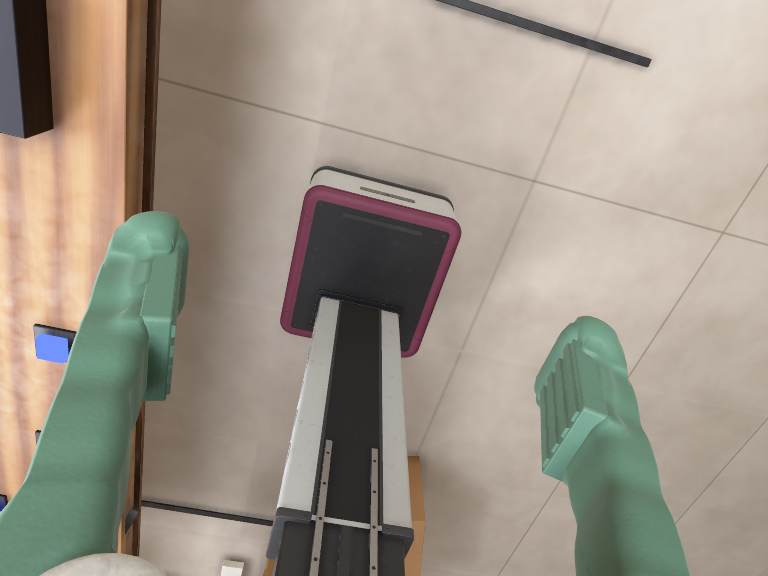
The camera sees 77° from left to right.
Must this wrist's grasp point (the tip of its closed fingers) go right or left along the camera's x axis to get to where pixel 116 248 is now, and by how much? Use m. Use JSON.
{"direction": "left", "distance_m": 0.056}

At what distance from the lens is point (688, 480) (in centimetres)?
196.2

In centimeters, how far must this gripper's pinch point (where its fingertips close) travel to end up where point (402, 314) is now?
114.2

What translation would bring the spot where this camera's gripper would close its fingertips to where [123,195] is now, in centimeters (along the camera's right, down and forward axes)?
(-30.3, -11.5, 43.5)

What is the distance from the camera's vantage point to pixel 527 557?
2.207m

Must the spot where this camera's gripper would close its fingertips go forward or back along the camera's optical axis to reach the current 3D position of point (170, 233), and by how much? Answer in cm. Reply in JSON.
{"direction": "back", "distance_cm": 2.3}

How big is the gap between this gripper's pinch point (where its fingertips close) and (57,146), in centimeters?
56.9

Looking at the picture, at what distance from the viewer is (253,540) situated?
6.977 ft

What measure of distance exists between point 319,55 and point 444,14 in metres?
0.313

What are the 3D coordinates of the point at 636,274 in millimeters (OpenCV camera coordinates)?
(777, -42, 1498)

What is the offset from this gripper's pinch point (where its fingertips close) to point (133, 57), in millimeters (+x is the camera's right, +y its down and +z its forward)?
(-263, -249, 378)

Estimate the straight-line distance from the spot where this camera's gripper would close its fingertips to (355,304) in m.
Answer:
1.102

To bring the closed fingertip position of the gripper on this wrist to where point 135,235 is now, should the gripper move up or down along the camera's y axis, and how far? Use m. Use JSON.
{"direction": "up", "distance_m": 0.018}

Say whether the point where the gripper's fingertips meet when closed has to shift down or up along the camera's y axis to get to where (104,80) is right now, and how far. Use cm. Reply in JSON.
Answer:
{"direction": "up", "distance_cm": 22.3}

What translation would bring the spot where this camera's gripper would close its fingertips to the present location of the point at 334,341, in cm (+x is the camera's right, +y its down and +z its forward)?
(-10.7, 11.2, 94.0)

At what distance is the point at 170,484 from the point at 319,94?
1614 millimetres

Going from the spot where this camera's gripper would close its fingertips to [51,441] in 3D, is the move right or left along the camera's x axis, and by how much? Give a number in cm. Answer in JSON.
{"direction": "left", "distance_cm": 4.3}

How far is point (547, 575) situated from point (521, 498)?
22.94 inches

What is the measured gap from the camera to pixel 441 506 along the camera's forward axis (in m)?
2.027

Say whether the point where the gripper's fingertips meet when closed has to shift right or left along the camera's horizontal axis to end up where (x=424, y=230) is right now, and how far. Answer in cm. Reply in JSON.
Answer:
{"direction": "right", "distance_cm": 9.8}
